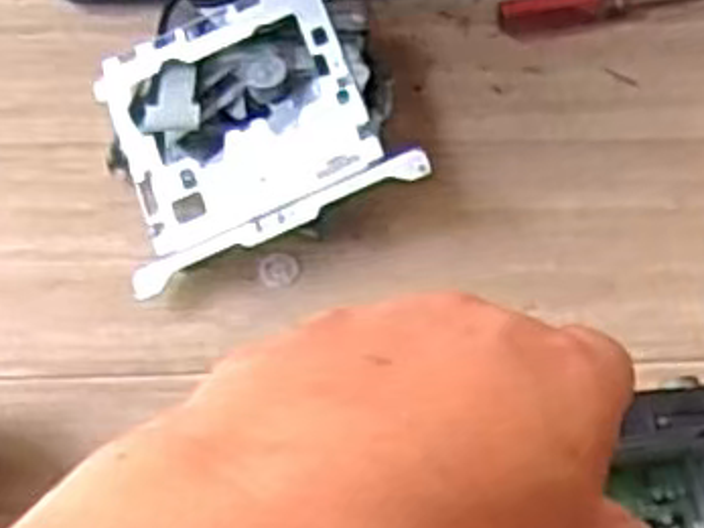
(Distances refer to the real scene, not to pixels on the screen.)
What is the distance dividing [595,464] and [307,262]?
50.8 centimetres

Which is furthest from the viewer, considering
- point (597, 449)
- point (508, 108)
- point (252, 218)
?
point (508, 108)

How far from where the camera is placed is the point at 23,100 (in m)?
0.795

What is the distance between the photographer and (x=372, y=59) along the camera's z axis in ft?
2.485

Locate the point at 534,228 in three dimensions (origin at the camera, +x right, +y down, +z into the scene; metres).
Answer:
(0.111, -0.022, 0.746)

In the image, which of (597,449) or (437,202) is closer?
(597,449)

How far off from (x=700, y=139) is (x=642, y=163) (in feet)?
0.147

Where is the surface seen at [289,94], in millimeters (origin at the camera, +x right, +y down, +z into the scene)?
(-38, -102, 742)

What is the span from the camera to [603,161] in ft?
2.498

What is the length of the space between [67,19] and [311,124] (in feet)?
0.699

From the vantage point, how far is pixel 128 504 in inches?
7.35

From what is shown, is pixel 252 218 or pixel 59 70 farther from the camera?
pixel 59 70

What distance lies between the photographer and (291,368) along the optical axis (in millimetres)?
225

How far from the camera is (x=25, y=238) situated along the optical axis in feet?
2.460

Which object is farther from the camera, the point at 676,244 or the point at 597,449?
the point at 676,244

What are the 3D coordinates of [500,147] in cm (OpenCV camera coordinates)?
(9.3, -7.3, 76.9)

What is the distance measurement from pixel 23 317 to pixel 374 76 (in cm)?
25.4

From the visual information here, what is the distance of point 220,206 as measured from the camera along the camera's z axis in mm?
708

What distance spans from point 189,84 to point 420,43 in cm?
15.8

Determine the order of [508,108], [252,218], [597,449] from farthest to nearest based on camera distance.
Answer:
1. [508,108]
2. [252,218]
3. [597,449]

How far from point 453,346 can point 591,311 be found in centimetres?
50.1

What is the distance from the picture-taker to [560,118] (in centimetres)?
77.4

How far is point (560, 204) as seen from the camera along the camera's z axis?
2.464 feet
